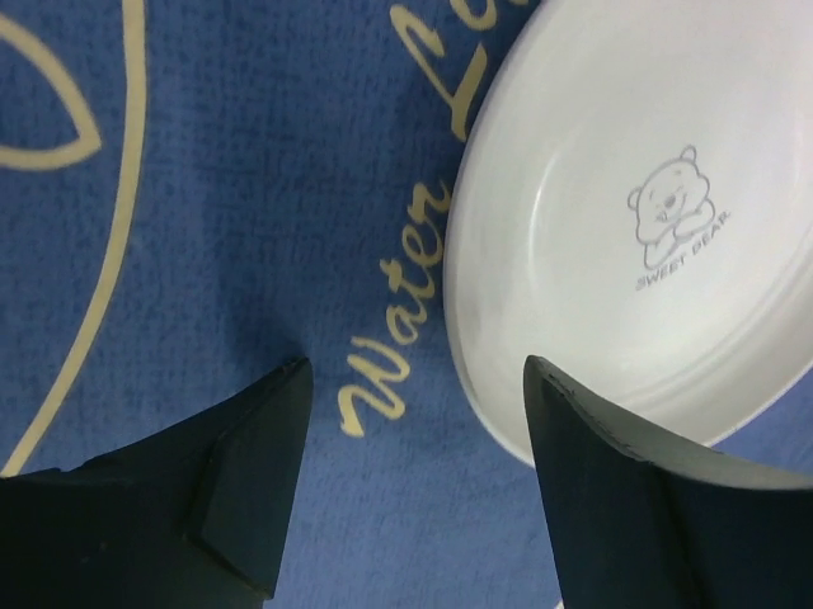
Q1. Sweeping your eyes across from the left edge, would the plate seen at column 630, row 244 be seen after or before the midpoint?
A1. after

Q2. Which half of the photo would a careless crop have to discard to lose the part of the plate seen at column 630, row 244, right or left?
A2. right

